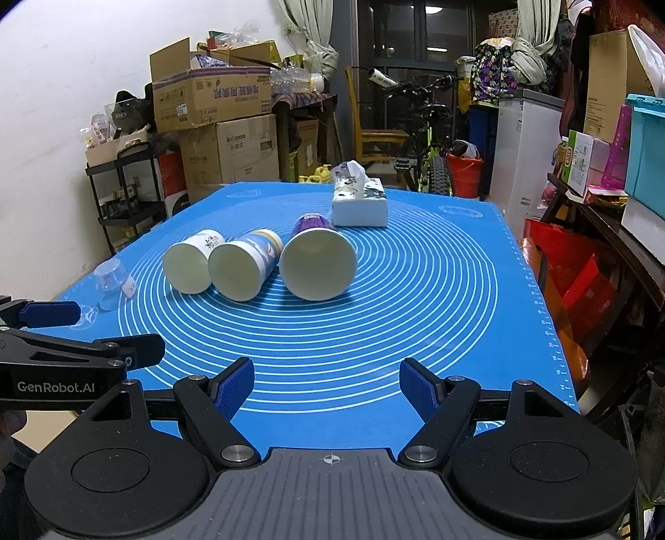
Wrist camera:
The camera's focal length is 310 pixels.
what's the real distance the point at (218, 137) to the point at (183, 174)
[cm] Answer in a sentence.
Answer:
A straight line from the point at (218, 137) to the point at (183, 174) would be 30.7 centimetres long.
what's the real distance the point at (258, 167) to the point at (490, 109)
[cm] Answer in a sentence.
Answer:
A straight line from the point at (258, 167) to the point at (490, 109) would be 159.9 centimetres long.
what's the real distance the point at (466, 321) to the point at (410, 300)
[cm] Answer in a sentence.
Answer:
A straight line from the point at (466, 321) to the point at (410, 300) would be 6.7 centimetres long.
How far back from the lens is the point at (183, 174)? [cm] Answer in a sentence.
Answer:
In camera coordinates, the point at (183, 174) has a depth of 119.7 centimetres.
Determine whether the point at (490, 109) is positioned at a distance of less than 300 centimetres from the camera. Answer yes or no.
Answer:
Yes
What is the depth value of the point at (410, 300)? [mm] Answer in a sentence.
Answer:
From the viewpoint of this photo, the point at (410, 300) is 338 millimetres away.
